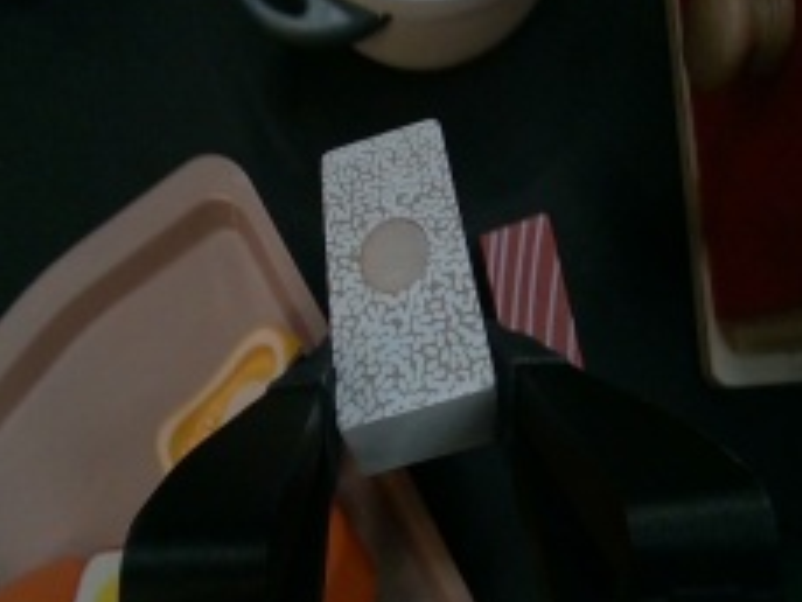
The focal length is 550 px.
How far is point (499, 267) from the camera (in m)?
0.189
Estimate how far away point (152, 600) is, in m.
0.070
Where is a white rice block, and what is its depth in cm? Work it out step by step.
Pixel: (408, 302)
Opposite edges: (331, 312), (475, 281)
Span in the image = sqrt((475 - 331)^2 + (312 - 281)^2) = 147 px
Physical span ≈ 3.4 cm
Depth = focal length * physical span / span in the image = 550 * 3.4 / 147 = 12.7 cm
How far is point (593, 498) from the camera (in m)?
0.083
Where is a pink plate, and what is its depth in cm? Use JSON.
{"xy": [138, 421], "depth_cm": 20.0}
